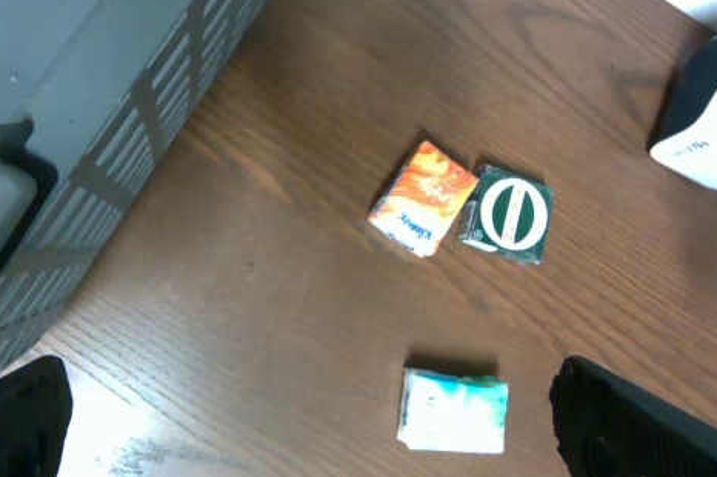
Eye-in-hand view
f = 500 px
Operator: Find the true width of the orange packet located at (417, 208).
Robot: approximately 0.053 m
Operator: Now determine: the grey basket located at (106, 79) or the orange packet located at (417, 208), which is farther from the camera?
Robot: the orange packet
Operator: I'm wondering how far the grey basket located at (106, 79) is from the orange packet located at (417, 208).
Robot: approximately 0.251 m
